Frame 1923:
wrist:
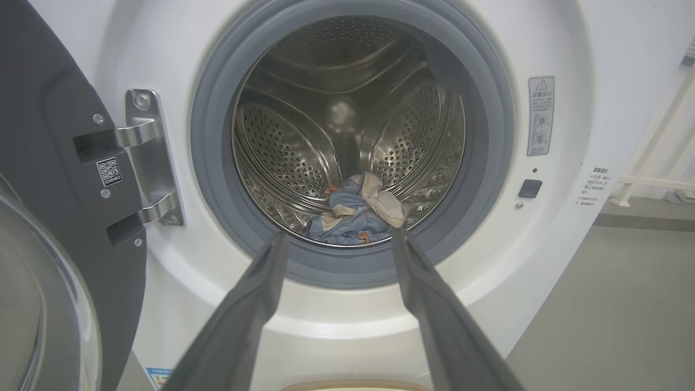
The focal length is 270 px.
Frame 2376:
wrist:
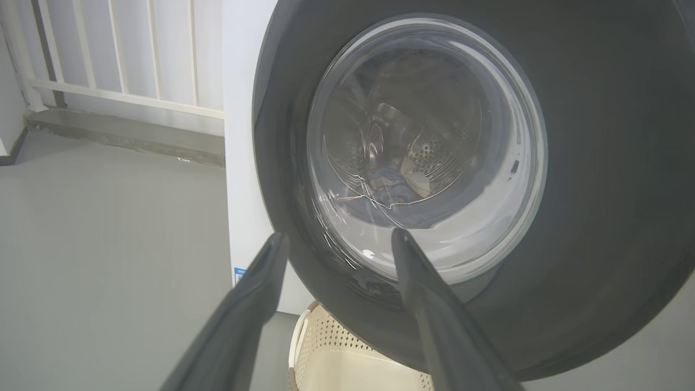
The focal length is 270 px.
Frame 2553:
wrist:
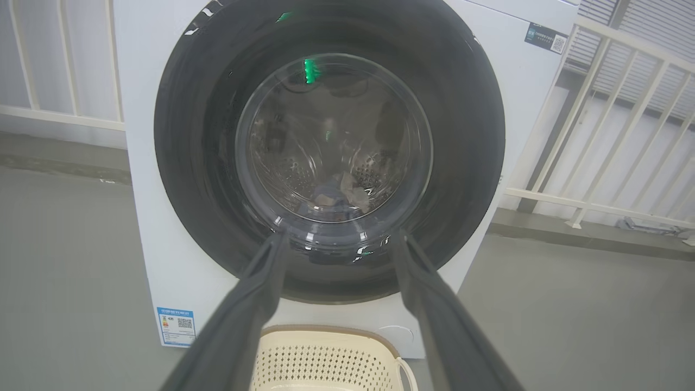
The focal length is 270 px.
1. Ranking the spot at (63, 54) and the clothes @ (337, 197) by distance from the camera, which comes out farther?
The spot at (63, 54)
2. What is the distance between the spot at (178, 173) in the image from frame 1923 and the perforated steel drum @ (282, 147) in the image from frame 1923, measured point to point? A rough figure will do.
Approx. 37cm
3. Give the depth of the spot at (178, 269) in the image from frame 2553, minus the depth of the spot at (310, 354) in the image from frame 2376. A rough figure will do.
-9cm
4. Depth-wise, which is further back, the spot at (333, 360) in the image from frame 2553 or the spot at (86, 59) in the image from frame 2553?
The spot at (86, 59) in the image from frame 2553
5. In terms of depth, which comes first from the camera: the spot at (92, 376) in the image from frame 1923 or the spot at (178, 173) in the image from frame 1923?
The spot at (92, 376) in the image from frame 1923
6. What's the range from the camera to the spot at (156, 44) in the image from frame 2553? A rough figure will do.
Approx. 31cm
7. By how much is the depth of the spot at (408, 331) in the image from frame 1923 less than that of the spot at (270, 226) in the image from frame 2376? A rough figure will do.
12cm
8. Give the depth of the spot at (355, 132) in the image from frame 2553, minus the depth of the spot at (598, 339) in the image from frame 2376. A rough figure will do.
20cm
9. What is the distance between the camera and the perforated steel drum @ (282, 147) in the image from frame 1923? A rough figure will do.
Approx. 61cm
